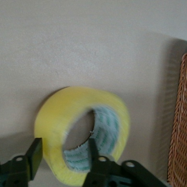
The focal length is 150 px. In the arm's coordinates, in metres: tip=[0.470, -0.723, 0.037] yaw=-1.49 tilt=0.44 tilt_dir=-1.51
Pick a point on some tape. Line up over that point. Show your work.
Tape: at (61, 112)
Where the gripper would land: (64, 152)
Offset right in the picture ≈ -0.004 m
Offset up in the picture ≈ 0.045 m
Picture right, in the arm's axes = (cos(yaw), sin(yaw)) = (cos(-1.49), sin(-1.49)) = (0.081, -0.997)
Picture up, in the arm's axes = (-sin(yaw), cos(yaw)) = (0.997, 0.081)
Move = offset right × picture right + offset up × picture up = -0.004 × (0.081, -0.997) + 0.045 × (0.997, 0.081) = (0.045, 0.008) m
Target = tip + move = (0.470, -0.723) + (0.045, 0.008) = (0.515, -0.715) m
Length of the move = √(0.045² + 0.008²) = 0.046 m
Already lined up (within 0.02 m)? 0.046 ≥ 0.02, so no
